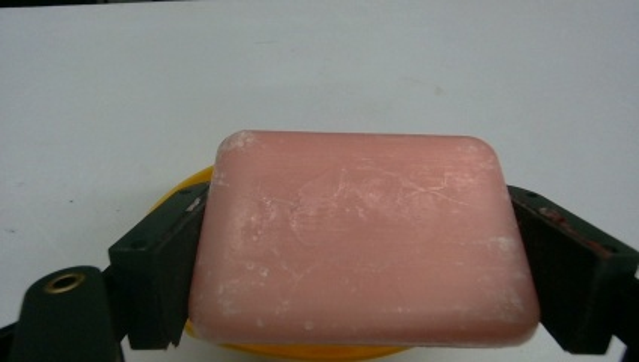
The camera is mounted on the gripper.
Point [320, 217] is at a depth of 8 cm.
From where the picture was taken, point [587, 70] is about 27 cm away.
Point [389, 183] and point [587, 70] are 29 cm apart.
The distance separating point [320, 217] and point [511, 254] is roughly 4 cm.
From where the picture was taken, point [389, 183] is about 8 cm away.
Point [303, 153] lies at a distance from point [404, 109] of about 16 cm.
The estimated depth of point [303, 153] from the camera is 8 cm.
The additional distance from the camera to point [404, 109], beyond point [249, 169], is 14 cm.
